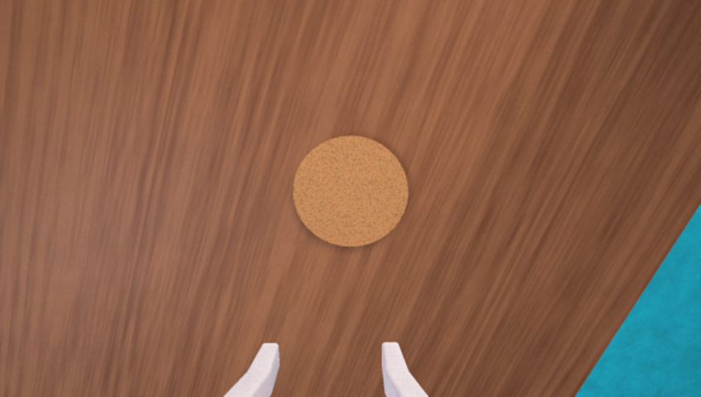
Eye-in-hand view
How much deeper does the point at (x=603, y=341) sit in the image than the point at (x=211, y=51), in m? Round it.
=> 0.08 metres
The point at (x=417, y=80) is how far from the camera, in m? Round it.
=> 0.33 metres
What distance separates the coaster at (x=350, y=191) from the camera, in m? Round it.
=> 0.36 metres
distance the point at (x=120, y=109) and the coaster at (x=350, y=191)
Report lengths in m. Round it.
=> 0.21 metres
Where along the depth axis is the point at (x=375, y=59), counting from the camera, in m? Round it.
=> 0.33 metres
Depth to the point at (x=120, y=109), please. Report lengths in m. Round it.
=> 0.34 metres
